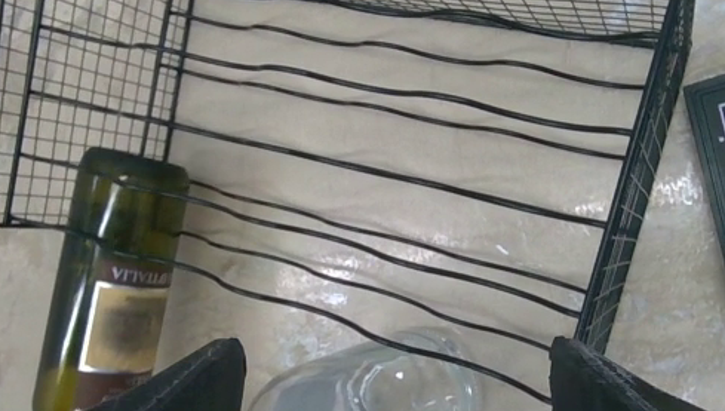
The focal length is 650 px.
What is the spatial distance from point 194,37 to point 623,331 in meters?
0.385

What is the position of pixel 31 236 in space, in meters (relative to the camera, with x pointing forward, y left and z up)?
(0.604, 0.302, -0.030)

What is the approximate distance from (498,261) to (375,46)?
0.172 meters

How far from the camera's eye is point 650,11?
1.258ft

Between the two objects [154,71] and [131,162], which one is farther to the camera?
[154,71]

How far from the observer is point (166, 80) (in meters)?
0.540

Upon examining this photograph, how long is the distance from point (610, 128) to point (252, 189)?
261 mm

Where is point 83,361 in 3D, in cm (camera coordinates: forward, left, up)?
(42.7, 18.4, -10.3)

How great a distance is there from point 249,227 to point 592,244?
0.831ft

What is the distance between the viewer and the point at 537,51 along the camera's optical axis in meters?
0.411

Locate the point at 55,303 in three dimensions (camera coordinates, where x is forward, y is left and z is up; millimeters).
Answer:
(440, 206, -67)

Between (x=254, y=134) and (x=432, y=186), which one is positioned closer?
(x=432, y=186)

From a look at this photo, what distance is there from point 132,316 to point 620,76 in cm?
35.0

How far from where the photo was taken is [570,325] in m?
0.394

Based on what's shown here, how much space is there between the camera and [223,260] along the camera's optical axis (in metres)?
0.511

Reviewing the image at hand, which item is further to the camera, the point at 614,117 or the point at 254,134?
the point at 254,134

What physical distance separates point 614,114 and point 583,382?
11.75 inches

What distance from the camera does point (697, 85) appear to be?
0.352m

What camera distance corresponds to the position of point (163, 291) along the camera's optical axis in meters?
0.464

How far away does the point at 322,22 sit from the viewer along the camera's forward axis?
1.567 ft

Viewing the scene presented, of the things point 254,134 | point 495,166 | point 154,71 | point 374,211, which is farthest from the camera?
point 154,71

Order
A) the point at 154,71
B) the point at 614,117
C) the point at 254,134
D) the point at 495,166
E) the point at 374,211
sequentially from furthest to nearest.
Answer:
the point at 154,71, the point at 254,134, the point at 374,211, the point at 495,166, the point at 614,117

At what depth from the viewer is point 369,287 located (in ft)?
1.493
